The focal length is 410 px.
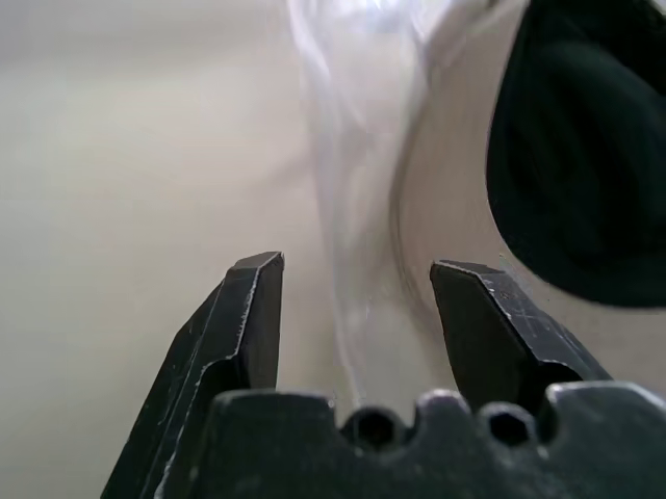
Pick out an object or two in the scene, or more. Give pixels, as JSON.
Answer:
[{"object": "cap", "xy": [584, 156]}]

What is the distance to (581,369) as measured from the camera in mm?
62

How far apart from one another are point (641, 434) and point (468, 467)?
24 millimetres

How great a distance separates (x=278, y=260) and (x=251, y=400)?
4.7 centimetres

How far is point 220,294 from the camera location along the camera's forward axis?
0.075 meters

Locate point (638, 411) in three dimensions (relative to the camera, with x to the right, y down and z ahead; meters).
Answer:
(0.043, 0.023, 0.057)

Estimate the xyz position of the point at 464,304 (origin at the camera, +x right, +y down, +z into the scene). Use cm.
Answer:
(2.9, 1.1, 8.5)

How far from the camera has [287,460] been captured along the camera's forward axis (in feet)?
0.166

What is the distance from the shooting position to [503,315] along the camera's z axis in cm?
7.0

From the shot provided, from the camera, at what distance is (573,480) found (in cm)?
4.8

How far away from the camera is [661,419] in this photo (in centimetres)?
5.5

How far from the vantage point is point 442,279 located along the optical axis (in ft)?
0.327

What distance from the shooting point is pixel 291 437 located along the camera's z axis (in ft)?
0.177

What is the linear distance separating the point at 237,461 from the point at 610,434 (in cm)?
4.9
